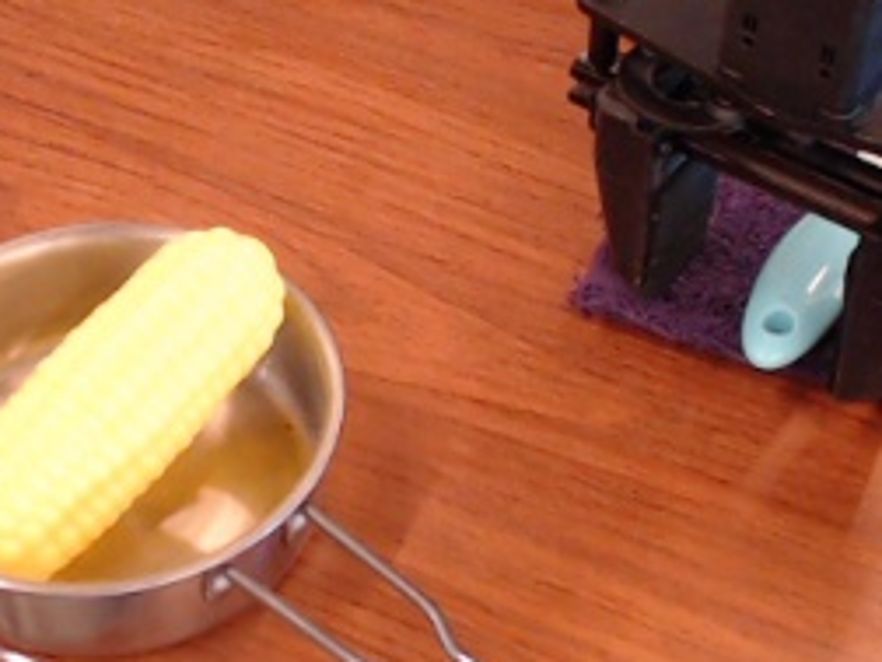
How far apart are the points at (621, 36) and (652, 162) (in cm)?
2.7
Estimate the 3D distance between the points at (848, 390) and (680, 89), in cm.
7.0
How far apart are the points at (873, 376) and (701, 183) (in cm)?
5.8
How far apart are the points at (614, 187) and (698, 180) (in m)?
0.023
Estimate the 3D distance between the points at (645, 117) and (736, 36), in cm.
3.2
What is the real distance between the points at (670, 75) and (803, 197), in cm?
3.6
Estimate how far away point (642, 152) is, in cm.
43.1
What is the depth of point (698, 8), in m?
0.426
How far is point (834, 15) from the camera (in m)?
0.383
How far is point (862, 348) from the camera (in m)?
0.422
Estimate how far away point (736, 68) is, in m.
0.406
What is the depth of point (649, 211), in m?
0.439
